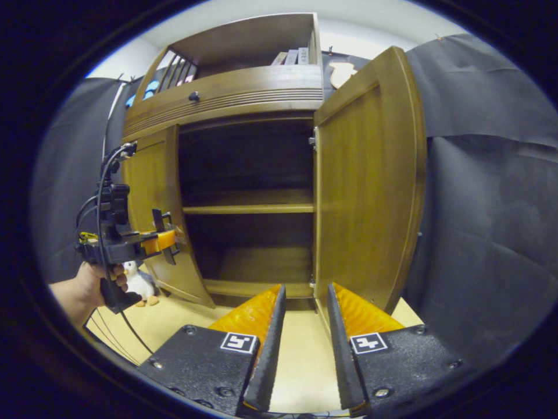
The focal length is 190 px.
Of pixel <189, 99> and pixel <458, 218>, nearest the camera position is pixel <189, 99>.
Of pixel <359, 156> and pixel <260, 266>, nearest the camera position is pixel <359, 156>.
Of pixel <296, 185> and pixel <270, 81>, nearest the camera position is pixel <270, 81>.
